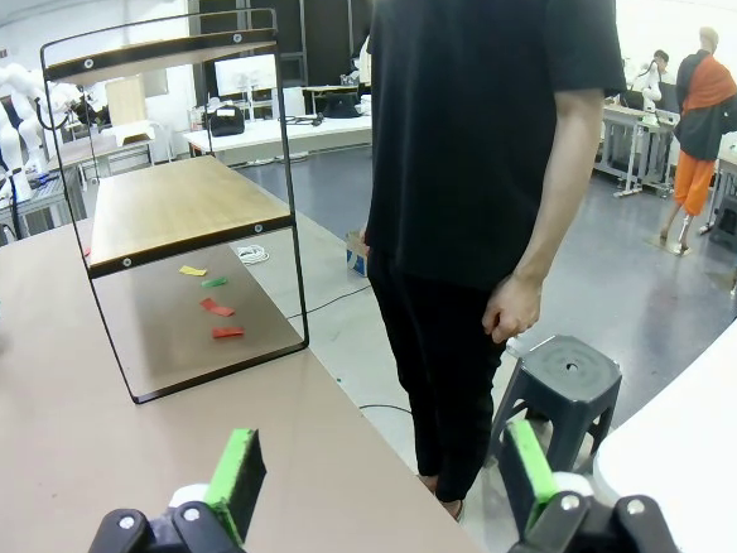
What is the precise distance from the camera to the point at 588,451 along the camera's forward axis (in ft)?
4.08

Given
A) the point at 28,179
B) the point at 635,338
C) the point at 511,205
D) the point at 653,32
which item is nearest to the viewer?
the point at 511,205

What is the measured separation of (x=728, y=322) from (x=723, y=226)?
123.4 centimetres

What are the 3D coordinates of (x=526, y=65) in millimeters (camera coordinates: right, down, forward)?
(192, -258, 488)

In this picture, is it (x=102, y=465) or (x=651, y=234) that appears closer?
(x=102, y=465)

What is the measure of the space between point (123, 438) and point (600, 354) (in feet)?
3.87

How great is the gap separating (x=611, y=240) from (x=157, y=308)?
2887mm

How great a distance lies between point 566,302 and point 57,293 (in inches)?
82.23

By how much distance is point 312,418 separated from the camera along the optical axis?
416 mm

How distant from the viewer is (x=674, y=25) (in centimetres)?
366.7

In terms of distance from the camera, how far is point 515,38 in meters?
0.47

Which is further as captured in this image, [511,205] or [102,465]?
[511,205]

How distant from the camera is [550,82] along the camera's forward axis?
495 mm

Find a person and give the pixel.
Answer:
(482, 172)

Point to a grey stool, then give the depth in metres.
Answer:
(559, 375), 1.079 metres

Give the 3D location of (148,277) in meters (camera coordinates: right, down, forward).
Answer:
(-0.365, -0.002, 0.694)

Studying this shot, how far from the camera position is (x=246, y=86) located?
4708 millimetres

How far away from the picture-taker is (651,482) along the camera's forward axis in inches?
12.31

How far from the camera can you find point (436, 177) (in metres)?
0.59
